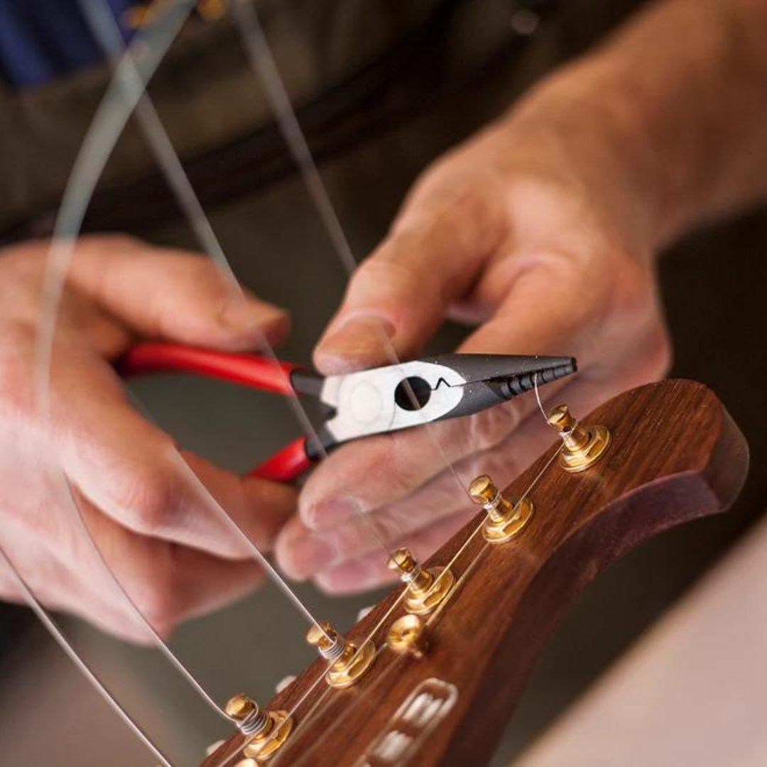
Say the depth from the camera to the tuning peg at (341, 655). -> 429 mm.
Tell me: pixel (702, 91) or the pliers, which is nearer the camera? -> The pliers.
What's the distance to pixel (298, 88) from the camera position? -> 675 mm.
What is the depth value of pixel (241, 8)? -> 638 mm.
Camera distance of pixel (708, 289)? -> 706 mm.
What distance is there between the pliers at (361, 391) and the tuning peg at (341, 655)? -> 91 mm.
